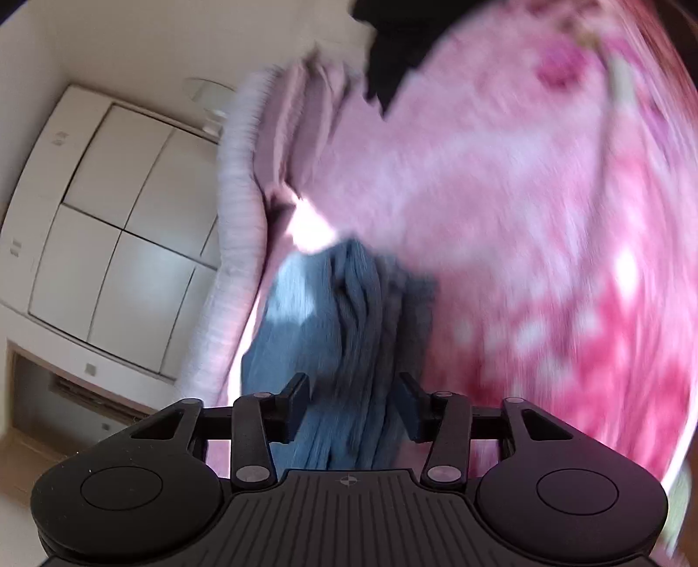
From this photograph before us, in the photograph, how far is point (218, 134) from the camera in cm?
172.7

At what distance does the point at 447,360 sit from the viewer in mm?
206

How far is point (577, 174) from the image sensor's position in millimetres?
142

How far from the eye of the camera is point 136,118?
5.385 ft

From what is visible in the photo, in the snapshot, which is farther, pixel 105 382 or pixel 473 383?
pixel 105 382

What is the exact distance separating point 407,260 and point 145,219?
211.4cm

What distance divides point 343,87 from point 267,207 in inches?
16.50

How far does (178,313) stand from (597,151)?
2274 mm

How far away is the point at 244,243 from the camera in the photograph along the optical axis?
824 mm

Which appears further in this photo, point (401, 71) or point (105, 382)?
point (105, 382)

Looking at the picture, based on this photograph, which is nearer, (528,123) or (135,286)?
(528,123)

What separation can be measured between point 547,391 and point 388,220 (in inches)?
10.48

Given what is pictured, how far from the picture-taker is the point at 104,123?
5.060 feet

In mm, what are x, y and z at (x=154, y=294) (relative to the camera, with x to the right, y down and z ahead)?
(-1278, -29, 1911)

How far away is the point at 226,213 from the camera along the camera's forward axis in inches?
32.52

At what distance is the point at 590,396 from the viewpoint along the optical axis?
11.4cm

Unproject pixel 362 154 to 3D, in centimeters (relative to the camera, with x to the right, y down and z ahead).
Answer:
(3.4, -25.2, 52.4)

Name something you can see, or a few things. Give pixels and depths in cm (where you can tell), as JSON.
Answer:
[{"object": "white wardrobe", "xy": [109, 219], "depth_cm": 170.3}, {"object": "blue garment", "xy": [350, 313]}]
